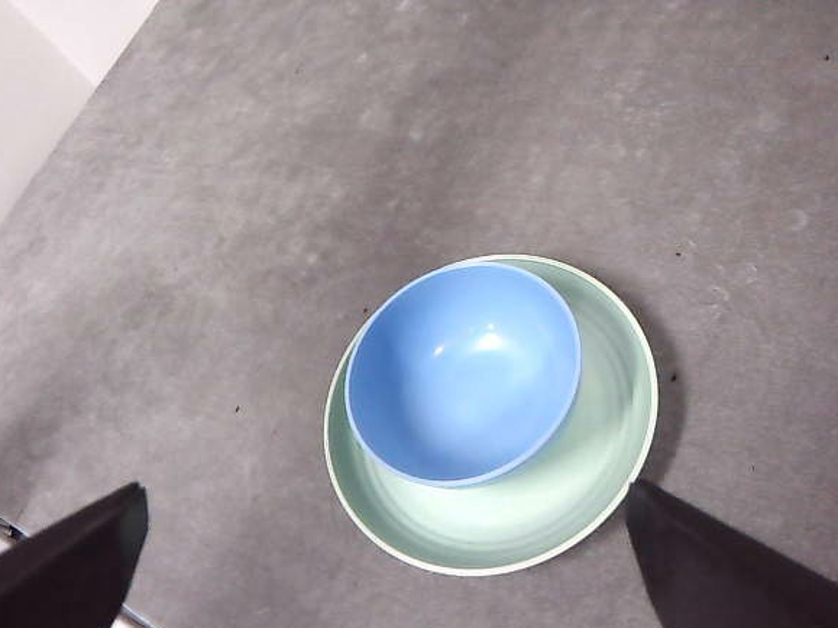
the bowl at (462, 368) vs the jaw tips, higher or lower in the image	Higher.
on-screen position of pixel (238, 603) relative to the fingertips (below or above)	Below.
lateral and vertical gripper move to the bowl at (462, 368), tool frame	Right 1.9 in, down 3.7 in.
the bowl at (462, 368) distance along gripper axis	11.1 in.
